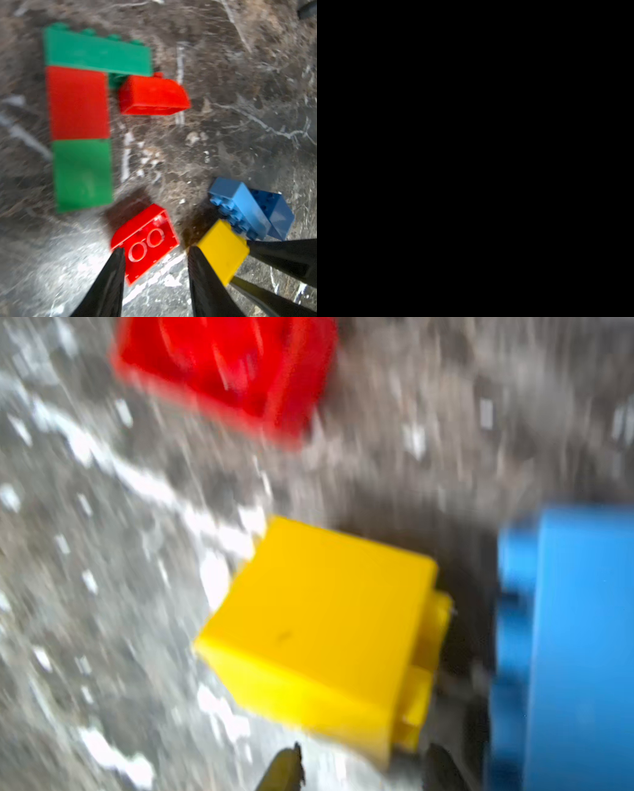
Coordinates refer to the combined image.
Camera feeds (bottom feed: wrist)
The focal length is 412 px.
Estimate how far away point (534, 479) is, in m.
0.10
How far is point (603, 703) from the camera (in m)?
0.07
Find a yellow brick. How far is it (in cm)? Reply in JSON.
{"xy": [318, 627], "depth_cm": 7.7}
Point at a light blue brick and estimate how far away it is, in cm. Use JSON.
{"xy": [591, 665], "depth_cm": 7.0}
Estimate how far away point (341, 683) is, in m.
0.07
